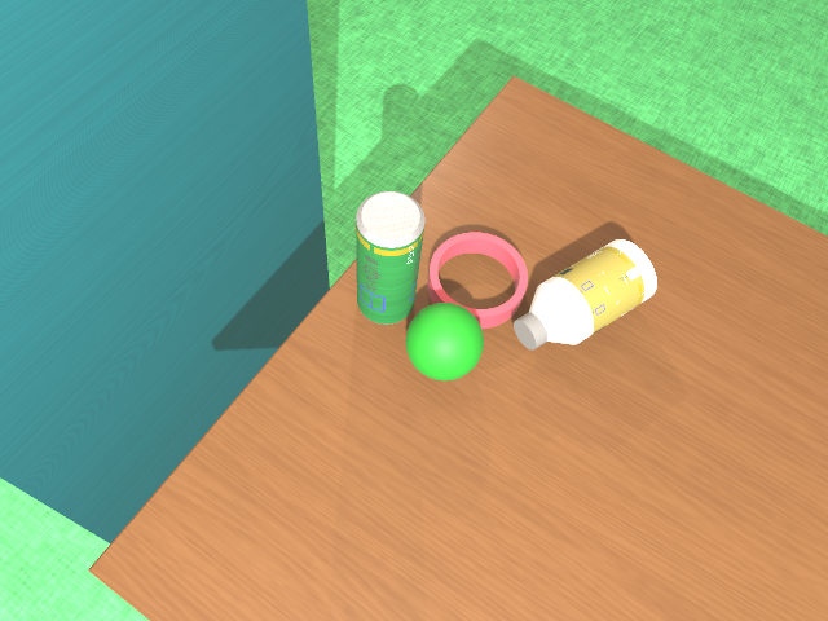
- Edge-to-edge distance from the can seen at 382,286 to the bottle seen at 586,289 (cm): 9.1
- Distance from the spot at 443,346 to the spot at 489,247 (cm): 14.7
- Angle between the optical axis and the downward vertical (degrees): 29
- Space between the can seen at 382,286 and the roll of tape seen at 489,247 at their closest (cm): 1.5
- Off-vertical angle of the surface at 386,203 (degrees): 90
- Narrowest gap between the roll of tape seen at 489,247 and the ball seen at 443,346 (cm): 0.5
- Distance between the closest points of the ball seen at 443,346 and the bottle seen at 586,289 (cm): 3.3
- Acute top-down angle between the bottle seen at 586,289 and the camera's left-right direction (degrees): 34
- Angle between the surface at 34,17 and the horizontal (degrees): 90
